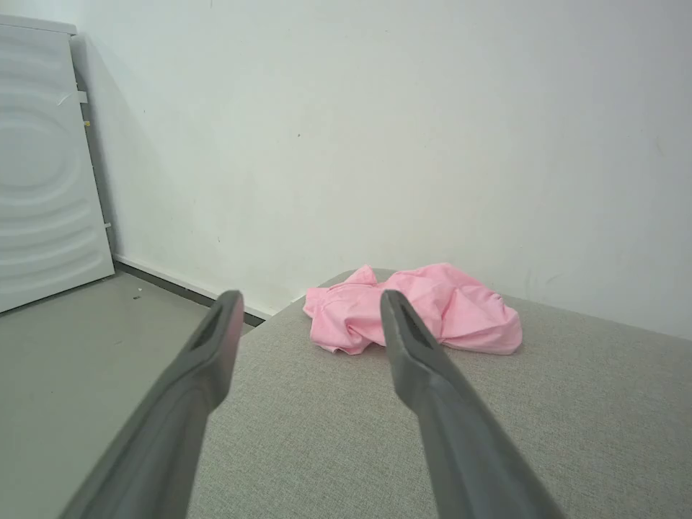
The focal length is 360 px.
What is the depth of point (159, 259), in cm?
134.3
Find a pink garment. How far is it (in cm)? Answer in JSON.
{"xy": [472, 321], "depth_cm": 37.2}
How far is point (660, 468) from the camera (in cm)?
24.1
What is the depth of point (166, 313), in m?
1.224
